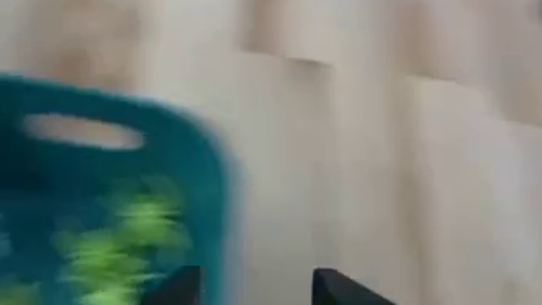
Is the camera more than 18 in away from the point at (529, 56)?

no

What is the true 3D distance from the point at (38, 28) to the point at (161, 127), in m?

0.121 m

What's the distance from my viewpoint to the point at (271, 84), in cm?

25.6 cm

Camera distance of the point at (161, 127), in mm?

165 mm

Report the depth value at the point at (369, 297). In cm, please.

9.0 cm

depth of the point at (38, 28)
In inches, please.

9.6 in

